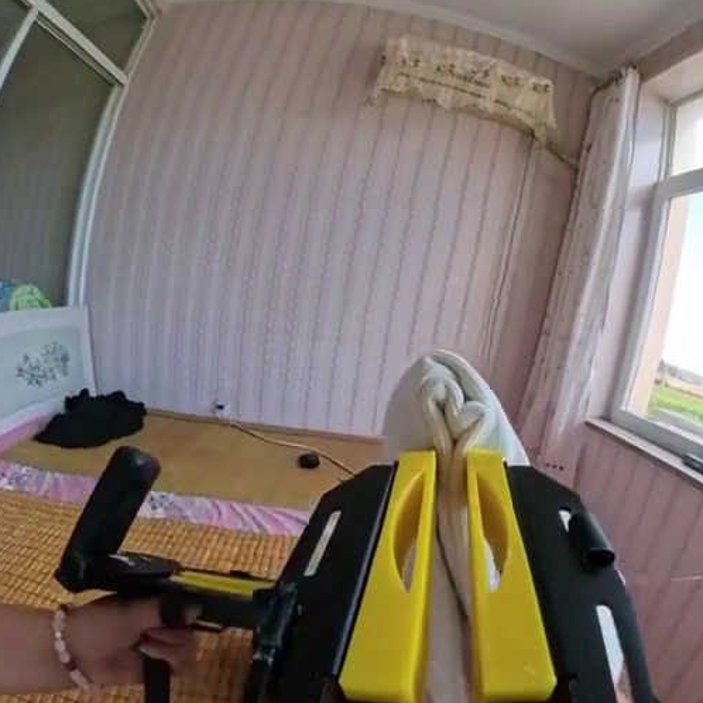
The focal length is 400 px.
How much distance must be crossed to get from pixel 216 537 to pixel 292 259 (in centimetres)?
151.5

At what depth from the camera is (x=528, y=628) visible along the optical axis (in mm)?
52

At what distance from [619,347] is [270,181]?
7.004ft

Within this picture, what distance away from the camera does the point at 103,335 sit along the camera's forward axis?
2206 millimetres

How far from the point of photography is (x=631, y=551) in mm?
1319

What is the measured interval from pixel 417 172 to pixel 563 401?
1506mm

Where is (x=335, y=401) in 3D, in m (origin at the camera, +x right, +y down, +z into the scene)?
(-0.095, 0.279, 2.269)

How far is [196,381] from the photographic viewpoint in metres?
2.242

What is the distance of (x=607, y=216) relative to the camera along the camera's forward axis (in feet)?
5.938

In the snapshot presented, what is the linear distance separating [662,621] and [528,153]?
2563 millimetres

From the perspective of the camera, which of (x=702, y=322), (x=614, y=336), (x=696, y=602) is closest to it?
(x=696, y=602)

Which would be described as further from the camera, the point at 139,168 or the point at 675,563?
the point at 139,168

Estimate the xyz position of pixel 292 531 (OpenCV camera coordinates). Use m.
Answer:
(-0.203, 0.552, 1.173)

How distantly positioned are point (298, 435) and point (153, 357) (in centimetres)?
97.7

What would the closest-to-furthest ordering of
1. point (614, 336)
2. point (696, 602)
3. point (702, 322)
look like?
1. point (696, 602)
2. point (702, 322)
3. point (614, 336)

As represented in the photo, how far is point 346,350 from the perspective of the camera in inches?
88.46

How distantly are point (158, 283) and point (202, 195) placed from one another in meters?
0.526

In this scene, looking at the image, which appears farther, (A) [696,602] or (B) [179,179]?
(B) [179,179]

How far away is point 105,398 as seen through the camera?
1.999 m

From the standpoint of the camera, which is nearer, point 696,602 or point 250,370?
point 696,602

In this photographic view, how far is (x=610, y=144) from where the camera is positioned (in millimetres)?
1773

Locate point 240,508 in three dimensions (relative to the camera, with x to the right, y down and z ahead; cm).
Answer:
(-39.5, 50.9, 127.0)

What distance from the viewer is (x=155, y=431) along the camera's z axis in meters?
1.875
